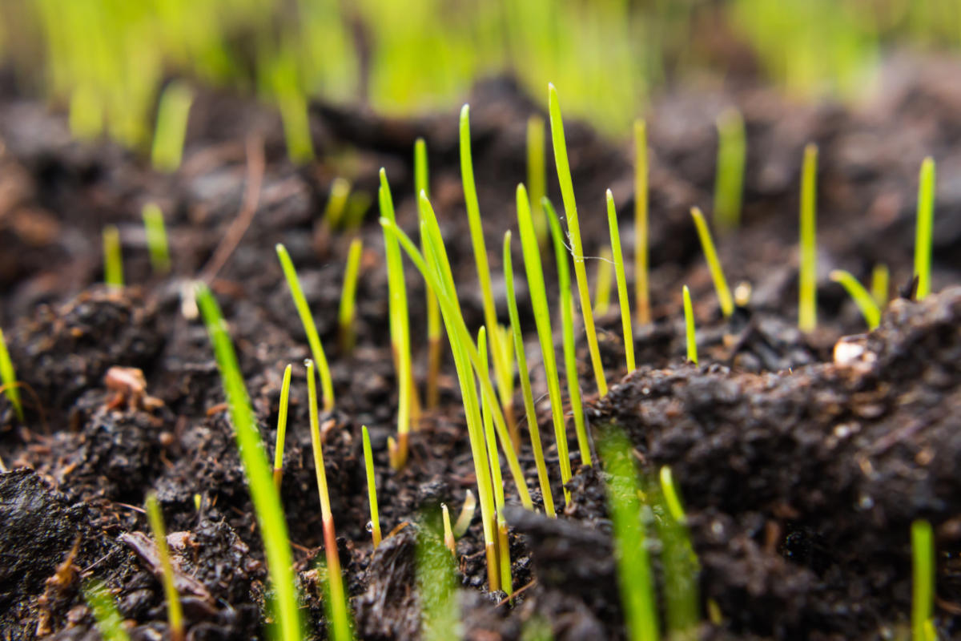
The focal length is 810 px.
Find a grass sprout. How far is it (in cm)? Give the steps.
Location: (573, 235)
Endpoints: (551, 85), (602, 393)
Span in the image = sqrt((602 - 551)^2 + (393 - 85)^2) = 312 px
Actual span: about 3.9 cm
Distance from the camera = focal length * actual span / span in the image = 810 * 3.9 / 312 = 10.1 cm
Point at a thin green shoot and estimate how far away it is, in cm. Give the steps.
Location: (485, 275)
Endpoints: (462, 107), (514, 442)
Span in the image = sqrt((514 - 462)^2 + (442 - 107)^2) = 339 px
Actual span: about 4.5 cm
Distance from the camera = focal length * actual span / span in the image = 810 * 4.5 / 339 = 10.8 cm
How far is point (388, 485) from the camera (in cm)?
13.0
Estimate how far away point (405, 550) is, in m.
0.108
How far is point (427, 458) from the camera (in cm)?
13.7
